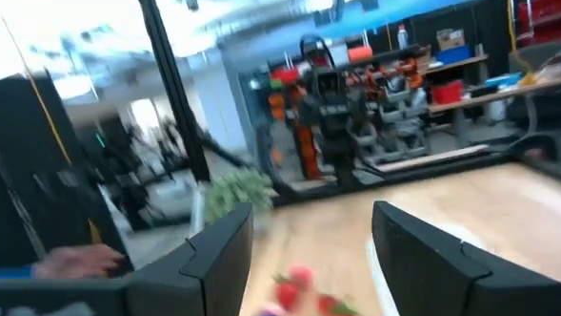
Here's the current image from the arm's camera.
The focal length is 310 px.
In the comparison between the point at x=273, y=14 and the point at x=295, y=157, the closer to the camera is the point at x=295, y=157.
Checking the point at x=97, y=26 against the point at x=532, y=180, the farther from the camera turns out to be the point at x=97, y=26.
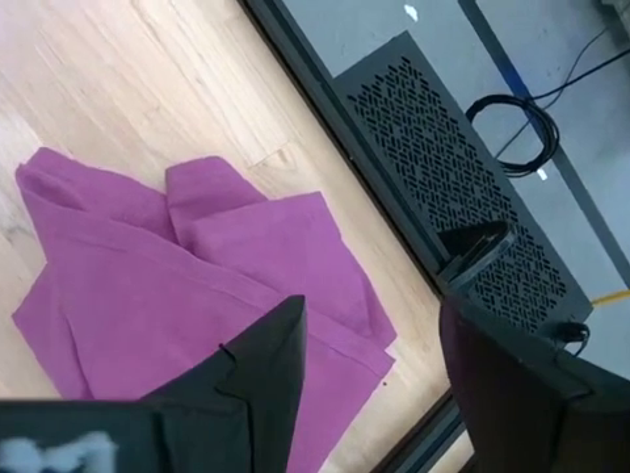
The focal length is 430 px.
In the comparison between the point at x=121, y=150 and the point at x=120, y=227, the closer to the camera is the point at x=120, y=227.
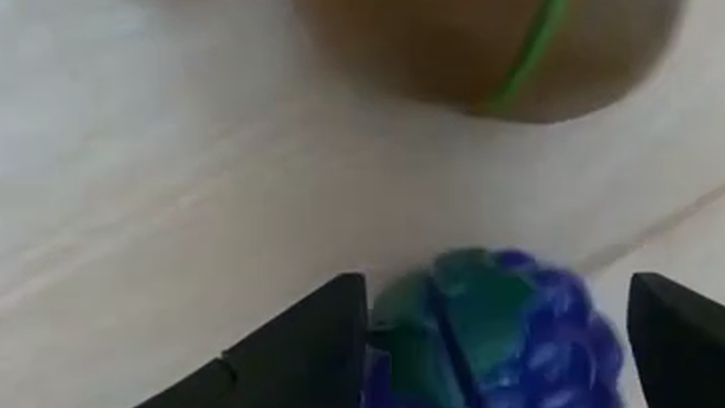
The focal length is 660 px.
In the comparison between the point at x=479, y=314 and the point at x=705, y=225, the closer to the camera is the point at x=479, y=314.
